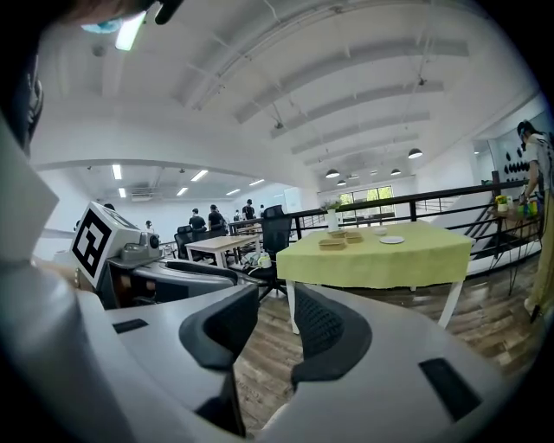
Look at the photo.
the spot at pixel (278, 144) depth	4.57 m.
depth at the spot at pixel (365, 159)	5.39 m.
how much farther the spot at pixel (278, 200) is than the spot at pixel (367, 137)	2.47 m.
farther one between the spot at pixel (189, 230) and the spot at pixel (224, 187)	The spot at pixel (224, 187).
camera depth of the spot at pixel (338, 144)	4.63 m.
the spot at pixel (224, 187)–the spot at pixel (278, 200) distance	2.71 m.
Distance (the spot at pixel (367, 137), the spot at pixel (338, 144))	1.25 m.
